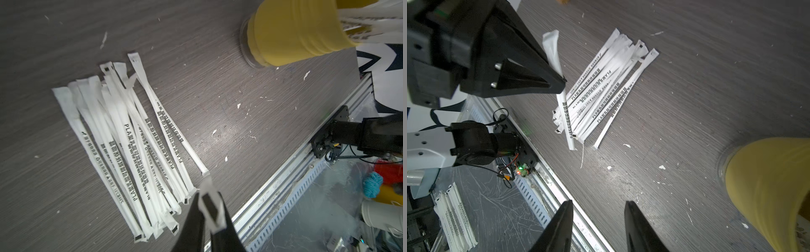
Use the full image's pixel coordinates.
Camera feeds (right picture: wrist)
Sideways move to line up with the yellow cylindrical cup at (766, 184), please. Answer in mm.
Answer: 155 millimeters right.
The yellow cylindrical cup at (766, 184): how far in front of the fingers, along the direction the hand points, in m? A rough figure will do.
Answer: 0.03 meters.
